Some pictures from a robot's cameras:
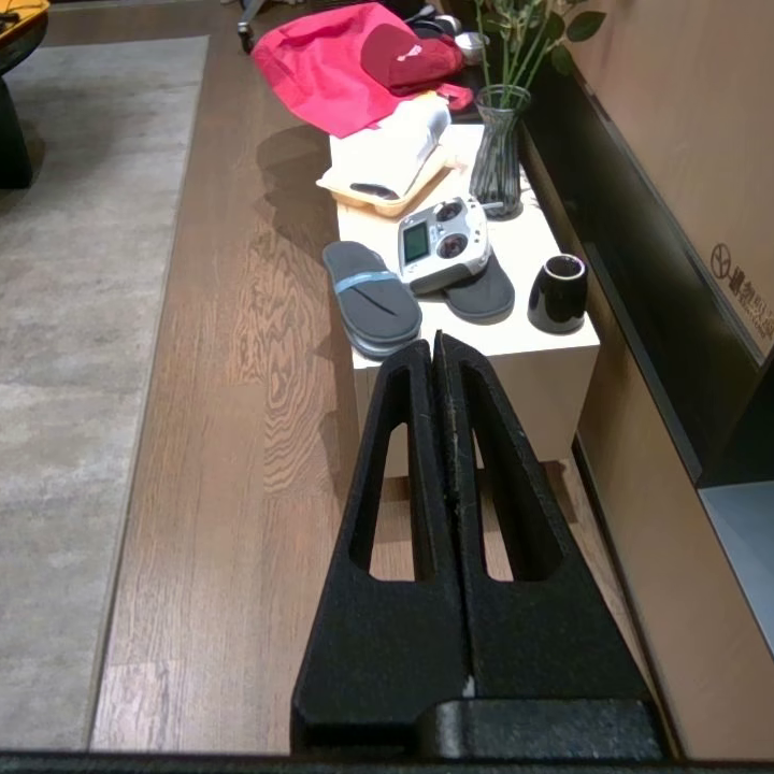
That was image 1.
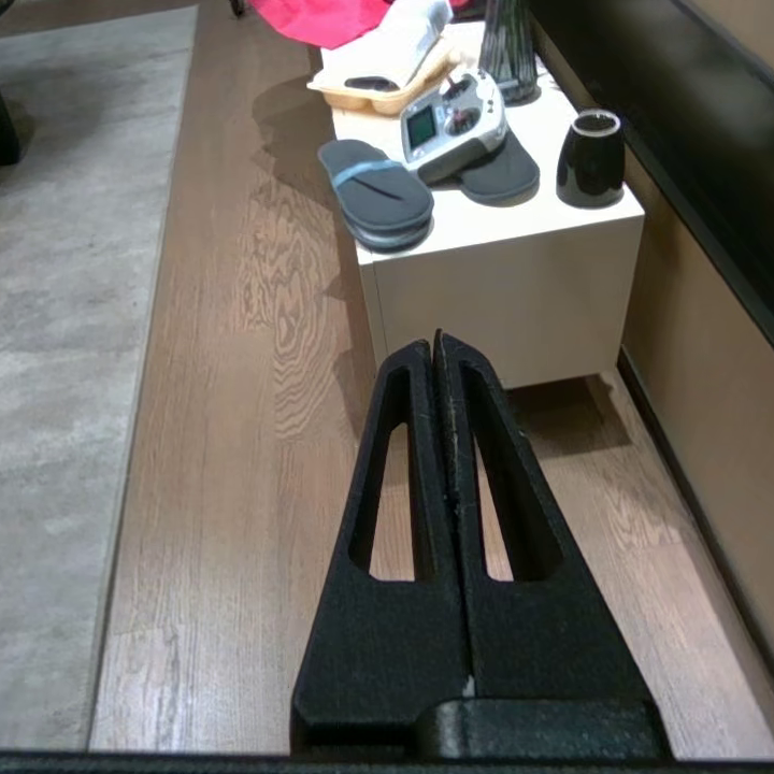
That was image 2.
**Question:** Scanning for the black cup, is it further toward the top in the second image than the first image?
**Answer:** Yes

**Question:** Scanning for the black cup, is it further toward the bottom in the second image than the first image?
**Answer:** No

